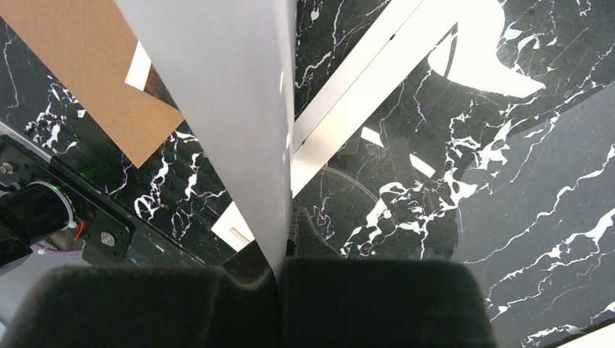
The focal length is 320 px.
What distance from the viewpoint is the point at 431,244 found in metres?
0.272

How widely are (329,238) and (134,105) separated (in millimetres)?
226

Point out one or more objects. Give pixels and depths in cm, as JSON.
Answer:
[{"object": "brown backing board", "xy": [87, 65], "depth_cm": 29.7}]

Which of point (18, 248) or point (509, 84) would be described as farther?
point (18, 248)

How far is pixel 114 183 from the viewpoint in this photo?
35.1cm

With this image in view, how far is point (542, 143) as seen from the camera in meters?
0.218

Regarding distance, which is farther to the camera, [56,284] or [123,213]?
[123,213]

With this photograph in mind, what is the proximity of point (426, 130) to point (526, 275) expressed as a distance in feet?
0.497

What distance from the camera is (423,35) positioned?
212 mm

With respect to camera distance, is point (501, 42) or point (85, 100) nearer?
point (501, 42)

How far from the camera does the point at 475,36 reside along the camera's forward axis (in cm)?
20.5

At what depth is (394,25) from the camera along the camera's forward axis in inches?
8.43

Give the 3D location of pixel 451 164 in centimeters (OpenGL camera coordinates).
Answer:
(11.1, 1.0, -24.1)

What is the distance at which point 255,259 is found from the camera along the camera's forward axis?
83mm

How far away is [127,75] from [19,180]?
0.237 m

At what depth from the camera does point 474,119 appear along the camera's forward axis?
225mm

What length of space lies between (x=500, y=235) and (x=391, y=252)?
0.089m

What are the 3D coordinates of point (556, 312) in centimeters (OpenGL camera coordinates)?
(21.2, -11.6, -26.5)
